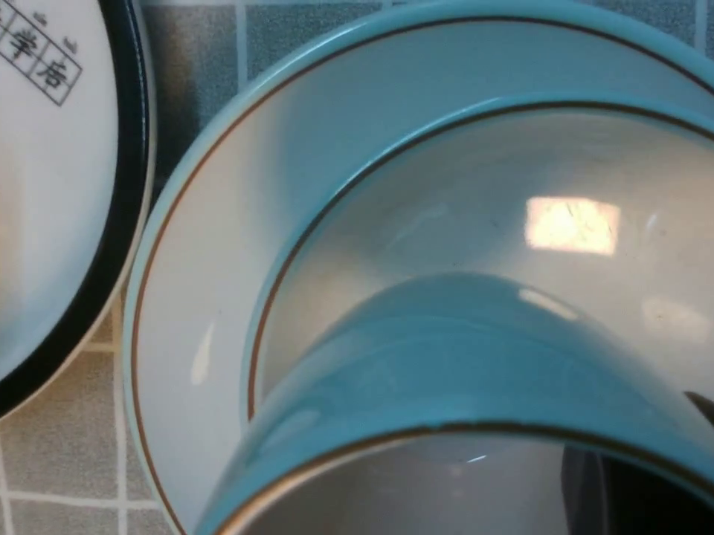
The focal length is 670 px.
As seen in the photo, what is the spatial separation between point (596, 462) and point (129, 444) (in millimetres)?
147

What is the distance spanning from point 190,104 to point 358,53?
0.051 m

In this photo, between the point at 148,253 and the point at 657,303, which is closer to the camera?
the point at 657,303

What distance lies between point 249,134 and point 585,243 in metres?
0.085

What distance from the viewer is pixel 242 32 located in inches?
7.21

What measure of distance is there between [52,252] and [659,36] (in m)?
0.167

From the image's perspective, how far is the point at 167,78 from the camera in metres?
0.187

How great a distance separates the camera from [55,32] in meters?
0.181

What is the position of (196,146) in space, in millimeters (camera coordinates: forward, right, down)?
(168, -40, -30)

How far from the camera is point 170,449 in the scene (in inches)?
7.04

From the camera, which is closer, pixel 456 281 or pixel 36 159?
pixel 456 281

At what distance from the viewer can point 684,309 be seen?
0.488 ft

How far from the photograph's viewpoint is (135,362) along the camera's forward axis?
0.177m

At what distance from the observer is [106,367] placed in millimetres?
198

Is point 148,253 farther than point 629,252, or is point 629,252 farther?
point 148,253

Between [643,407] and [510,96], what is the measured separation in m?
0.078

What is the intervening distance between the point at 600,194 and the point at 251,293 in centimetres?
8.8

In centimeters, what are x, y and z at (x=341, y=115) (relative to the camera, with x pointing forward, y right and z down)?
(16.8, -0.4, -3.8)

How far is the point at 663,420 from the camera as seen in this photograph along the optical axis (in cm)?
10.4

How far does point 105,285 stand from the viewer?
17.3 centimetres

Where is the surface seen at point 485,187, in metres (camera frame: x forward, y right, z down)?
(0.152, 0.029, -0.018)
